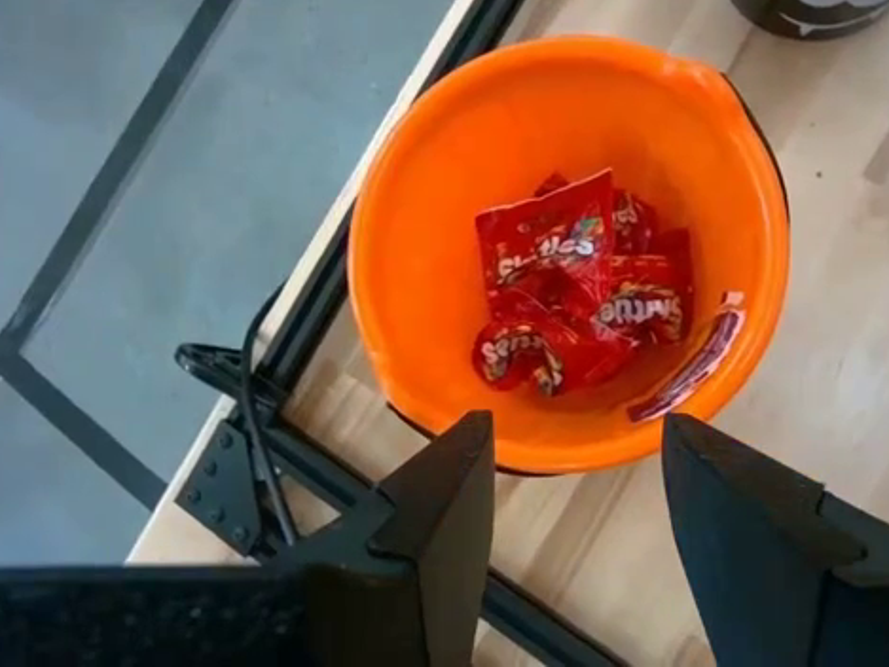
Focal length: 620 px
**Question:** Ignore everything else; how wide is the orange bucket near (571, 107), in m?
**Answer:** Approximately 0.167 m

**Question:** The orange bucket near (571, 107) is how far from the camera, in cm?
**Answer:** Approximately 26.7 cm

